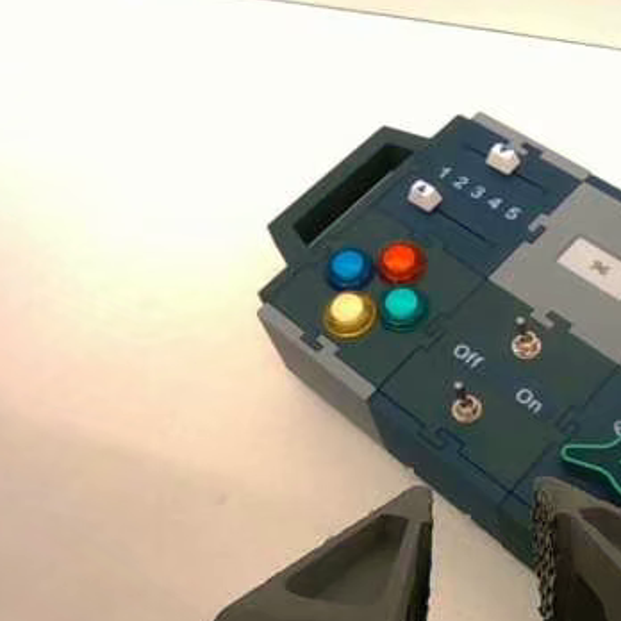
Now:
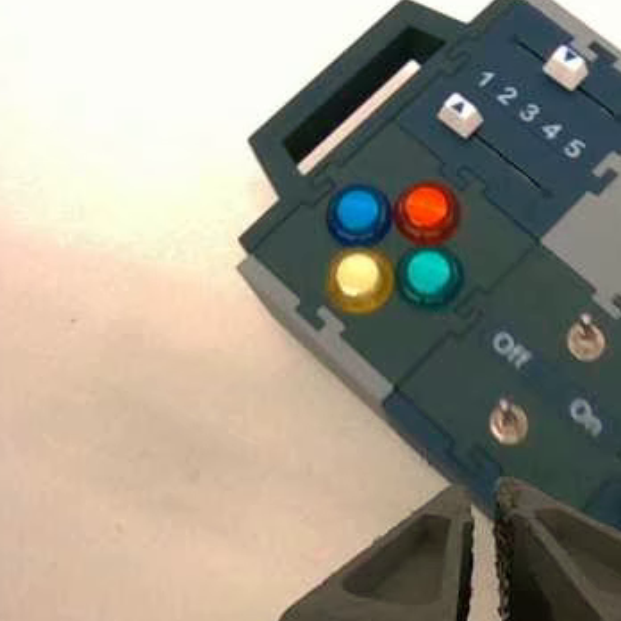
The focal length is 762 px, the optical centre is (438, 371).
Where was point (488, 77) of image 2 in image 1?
[446, 171]
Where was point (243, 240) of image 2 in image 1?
[261, 293]
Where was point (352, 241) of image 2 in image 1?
[344, 287]
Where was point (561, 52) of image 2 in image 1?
[497, 147]
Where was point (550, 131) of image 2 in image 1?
[494, 203]
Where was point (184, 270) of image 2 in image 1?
[218, 343]
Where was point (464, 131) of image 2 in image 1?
[428, 206]
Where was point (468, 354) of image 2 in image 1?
[434, 361]
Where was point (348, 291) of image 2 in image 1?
[341, 321]
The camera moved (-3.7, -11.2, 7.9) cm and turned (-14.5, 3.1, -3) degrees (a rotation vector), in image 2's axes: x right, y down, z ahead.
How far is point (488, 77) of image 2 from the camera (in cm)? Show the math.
Match in image 1: (446, 171)
Lens distortion: small
Corrected for the turn = (446, 171) rotated by (14.5, -3.1, 3) degrees = (420, -55)
Parallax in y = -55 - 77 = -132 px
Pixels from centre = -55 - 371 = -426 px
Depth = (focal length * move down - pixels from centre * move ahead) / parallax = (762 * (-11.2) - (-426) * 7.9) / (-132) = (-8534.4 - (-3365.4)) / (-132) = -5169 / (-132) = 39.2 cm
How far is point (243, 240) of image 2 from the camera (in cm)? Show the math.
Match in image 1: (261, 293)
Lens distortion: small
Corrected for the turn = (261, 293) rotated by (14.5, -3.1, 3) degrees = (214, 74)
Parallax in y = 74 - 240 = -166 px
Pixels from centre = 74 - 371 = -297 px
Depth = (focal length * move down - pixels from centre * move ahead) / parallax = (762 * (-11.2) - (-297) * 7.9) / (-166) = (-8534.4 - (-2346.3)) / (-166) = -6188.1 / (-166) = 37.3 cm
